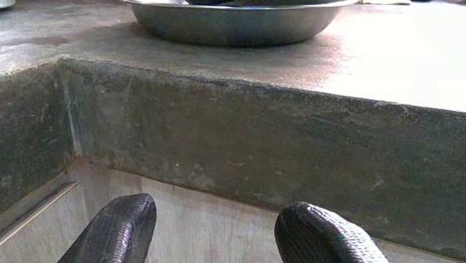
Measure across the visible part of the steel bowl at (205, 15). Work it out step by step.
Actual size: about 14.5 cm
Edges: (135, 13), (332, 19)
Size in the image = sqrt((332 - 135)^2 + (19 - 13)^2) = 197 px
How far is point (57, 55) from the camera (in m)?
0.23
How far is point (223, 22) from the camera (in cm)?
23.0
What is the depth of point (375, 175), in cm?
17.7
